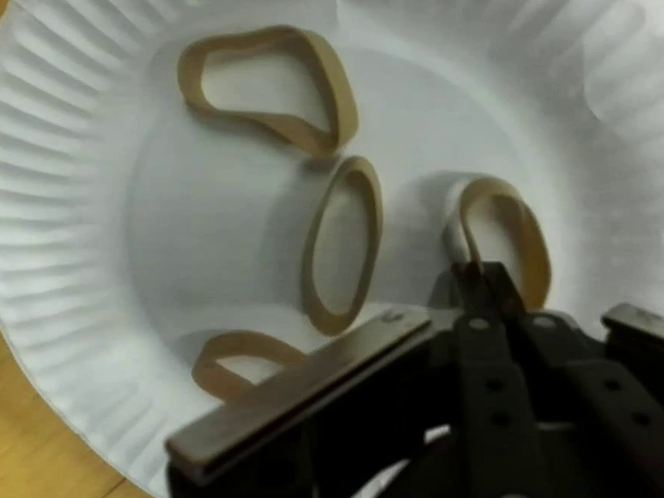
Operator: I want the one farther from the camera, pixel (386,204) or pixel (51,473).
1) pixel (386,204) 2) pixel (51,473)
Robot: 2
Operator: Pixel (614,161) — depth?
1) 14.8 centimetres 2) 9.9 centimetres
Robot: 1
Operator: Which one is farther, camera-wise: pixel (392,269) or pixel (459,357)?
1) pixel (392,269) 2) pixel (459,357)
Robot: 1
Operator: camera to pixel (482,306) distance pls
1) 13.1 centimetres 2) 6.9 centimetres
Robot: 1
